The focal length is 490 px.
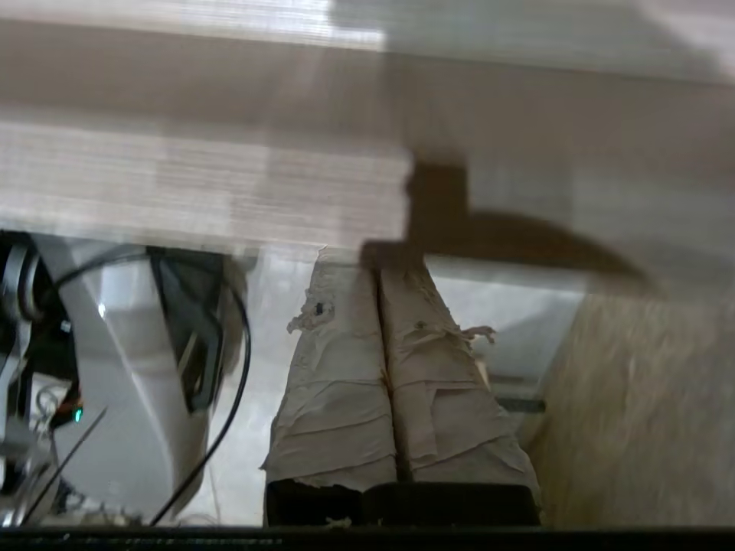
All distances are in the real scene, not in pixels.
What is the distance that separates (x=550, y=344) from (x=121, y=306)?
0.586m

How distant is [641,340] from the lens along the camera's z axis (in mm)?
548

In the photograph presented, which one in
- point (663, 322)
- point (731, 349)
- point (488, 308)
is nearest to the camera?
point (731, 349)

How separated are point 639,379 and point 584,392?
123 millimetres

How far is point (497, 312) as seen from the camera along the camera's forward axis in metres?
0.719

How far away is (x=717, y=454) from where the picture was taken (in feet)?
1.390

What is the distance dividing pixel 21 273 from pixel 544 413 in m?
0.715

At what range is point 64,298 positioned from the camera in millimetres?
418

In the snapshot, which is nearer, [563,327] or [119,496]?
[119,496]

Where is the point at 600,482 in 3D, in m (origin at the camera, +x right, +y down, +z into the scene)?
(0.268, 0.240, 0.589)

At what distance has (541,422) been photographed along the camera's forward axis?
2.540 ft

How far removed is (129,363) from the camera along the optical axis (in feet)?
1.521

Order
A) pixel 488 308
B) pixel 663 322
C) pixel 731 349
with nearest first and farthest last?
pixel 731 349, pixel 663 322, pixel 488 308

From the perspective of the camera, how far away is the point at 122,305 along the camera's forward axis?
0.429m

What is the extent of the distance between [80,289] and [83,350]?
8.3 centimetres

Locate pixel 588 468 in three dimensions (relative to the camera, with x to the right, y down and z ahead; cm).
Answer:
(26.8, 23.6, 62.1)

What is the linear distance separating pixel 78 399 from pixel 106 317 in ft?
0.505

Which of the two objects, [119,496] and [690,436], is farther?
[119,496]

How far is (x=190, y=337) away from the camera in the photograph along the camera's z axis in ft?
1.603

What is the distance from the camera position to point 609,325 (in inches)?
24.40

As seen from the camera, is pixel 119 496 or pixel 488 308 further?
pixel 488 308

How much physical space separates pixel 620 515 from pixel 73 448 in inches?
24.18

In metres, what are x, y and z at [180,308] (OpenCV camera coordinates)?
(-0.182, 0.032, 0.466)
